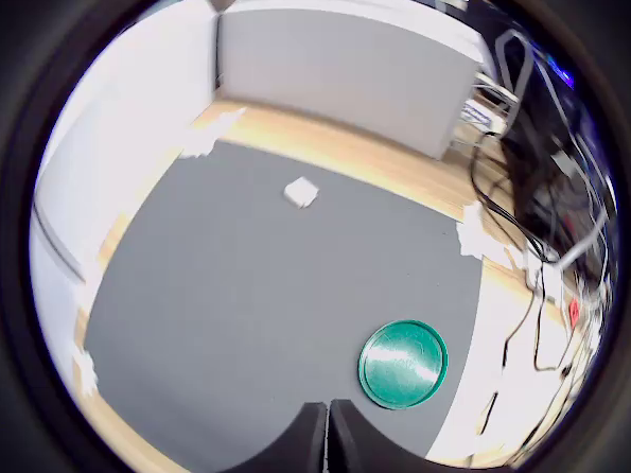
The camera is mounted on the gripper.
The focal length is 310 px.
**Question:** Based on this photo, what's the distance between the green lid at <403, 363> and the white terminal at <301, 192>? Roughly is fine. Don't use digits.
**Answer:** twenty centimetres

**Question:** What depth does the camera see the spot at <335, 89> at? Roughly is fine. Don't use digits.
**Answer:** thirty-four centimetres

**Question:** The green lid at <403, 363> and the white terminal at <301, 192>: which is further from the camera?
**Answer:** the white terminal

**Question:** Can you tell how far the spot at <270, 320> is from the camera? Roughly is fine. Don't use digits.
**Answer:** twenty-four centimetres

